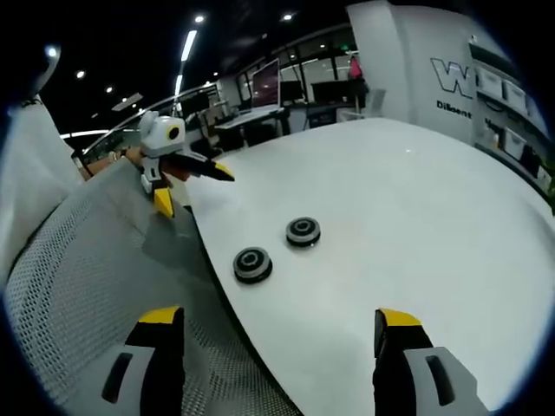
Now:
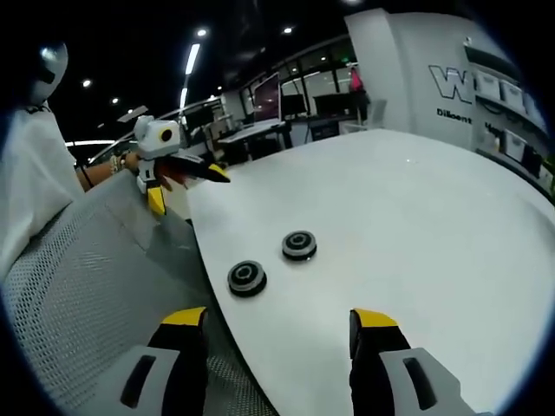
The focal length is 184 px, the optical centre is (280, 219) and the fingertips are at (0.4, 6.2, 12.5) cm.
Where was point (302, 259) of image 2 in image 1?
[306, 245]
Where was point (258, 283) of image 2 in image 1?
[264, 270]
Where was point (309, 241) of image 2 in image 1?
[313, 227]
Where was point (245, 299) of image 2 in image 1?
[252, 286]
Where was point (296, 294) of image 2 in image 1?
[301, 280]
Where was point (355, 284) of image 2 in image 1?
[358, 272]
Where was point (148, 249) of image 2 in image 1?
[146, 235]
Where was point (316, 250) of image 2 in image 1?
[319, 236]
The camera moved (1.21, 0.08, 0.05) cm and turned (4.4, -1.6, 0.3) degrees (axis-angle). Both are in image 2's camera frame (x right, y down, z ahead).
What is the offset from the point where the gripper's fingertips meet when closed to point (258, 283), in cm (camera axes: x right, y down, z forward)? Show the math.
Match in image 1: (264, 270)
Lens distortion: too large to triangulate
Depth by eye ≈ 18.5 cm
Right of the camera ≈ -2.3 cm
Down from the camera ≈ 6.8 cm
Offset = (right, down, depth) − fingertips = (-2.3, 6.8, 18.5) − (0.4, 6.2, 12.5) = (-2.7, 0.6, 6.0) cm
Is that point where the fingertips would close? no
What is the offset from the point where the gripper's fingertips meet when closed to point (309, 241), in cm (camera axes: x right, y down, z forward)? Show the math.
Match in image 1: (313, 227)
Lens distortion: small
With the camera's turn undone = (313, 227) rotated by (-4.4, 1.6, -0.3) degrees = (319, 241)
Parallax in x = 319 − 309 = 10 px
Pixels from centre = 319 − 280 = 39 px
Depth = (focal length × move right − pixels from centre × move ahead) ÷ parallax = (184 × 1.21 − 39 × 0.05) ÷ 10 = (222.64 − 1.95) ÷ 10 = 220.69 ÷ 10 = 22.1 cm
Right of the camera = (x − centre x) × depth ÷ focal length = (309 − 280) × 22.1 ÷ 184 = 3.5 cm
Down from the camera = (y − centre y) × depth ÷ focal length = (241 − 219) × 22.1 ÷ 184 = 2.6 cm
Offset = (right, down, depth) − fingertips = (3.5, 2.6, 22.1) − (0.4, 6.2, 12.5) = (3.1, -3.6, 9.6) cm
Is that point where the fingertips would close? no
